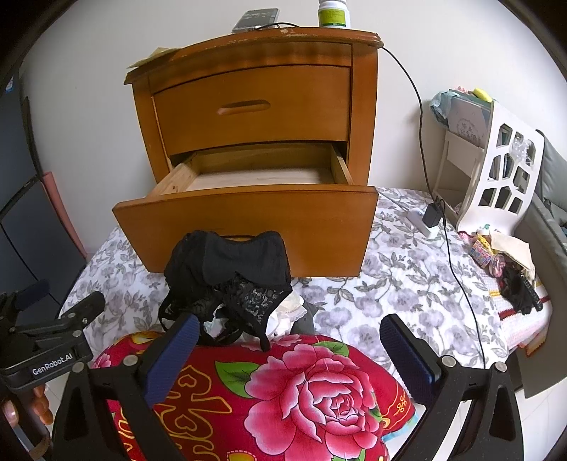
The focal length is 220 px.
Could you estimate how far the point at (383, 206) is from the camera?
That's 26.4 inches.

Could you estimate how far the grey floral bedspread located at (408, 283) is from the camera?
That's 17.6 inches.

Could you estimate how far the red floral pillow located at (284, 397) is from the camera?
That's 6.3 inches.

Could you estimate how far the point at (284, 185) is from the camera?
That's 9.4 inches.

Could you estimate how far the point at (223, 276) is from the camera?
That's 8.4 inches.

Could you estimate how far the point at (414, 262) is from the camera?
That's 19.3 inches.

